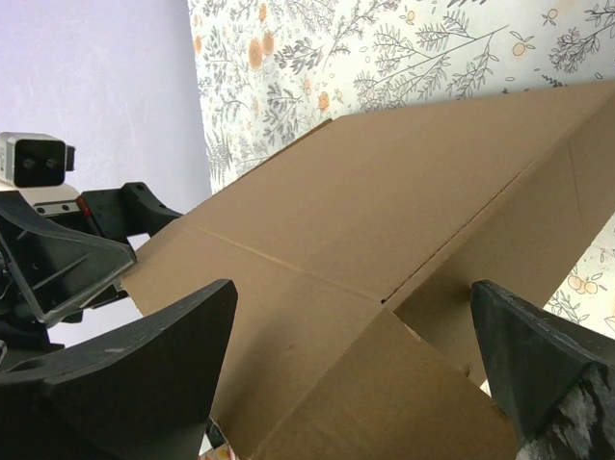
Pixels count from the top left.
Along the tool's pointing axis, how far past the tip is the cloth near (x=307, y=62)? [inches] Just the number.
14.7
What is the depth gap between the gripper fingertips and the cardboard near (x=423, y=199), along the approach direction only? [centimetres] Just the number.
4.7
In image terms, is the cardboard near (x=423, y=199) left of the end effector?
No
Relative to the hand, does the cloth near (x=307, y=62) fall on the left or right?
left
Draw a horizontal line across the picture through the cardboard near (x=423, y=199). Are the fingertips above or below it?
Below
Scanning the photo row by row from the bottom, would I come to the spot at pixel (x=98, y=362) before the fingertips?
Yes
